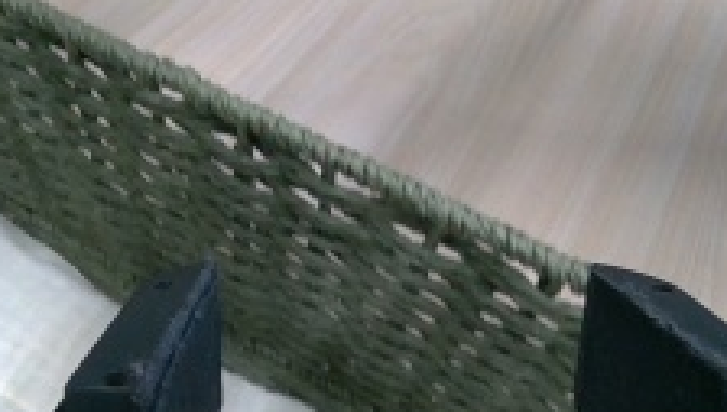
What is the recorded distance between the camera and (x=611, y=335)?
0.094m

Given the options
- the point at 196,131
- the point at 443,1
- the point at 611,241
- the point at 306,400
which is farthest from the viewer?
the point at 443,1

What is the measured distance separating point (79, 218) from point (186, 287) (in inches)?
6.90

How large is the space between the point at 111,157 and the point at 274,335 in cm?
7.9

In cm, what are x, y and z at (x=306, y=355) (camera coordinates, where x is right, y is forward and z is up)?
(-1.9, 23.4, -5.1)

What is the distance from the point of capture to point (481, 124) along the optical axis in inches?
13.53

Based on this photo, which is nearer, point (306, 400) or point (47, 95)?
point (47, 95)

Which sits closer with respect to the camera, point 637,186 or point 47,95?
point 47,95

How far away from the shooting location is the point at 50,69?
7.68 inches

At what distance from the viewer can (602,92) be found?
0.365 meters

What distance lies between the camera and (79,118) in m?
0.204

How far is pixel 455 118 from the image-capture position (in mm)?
344

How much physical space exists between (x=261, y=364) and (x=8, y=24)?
13.4cm

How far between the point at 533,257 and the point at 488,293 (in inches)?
0.73

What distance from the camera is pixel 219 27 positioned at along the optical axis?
0.363 metres

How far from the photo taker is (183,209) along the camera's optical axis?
21.0cm

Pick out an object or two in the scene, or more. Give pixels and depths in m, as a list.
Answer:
- towel (14, 339): 0.226 m

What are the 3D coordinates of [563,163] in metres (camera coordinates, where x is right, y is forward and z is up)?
(0.093, 0.335, 0.019)
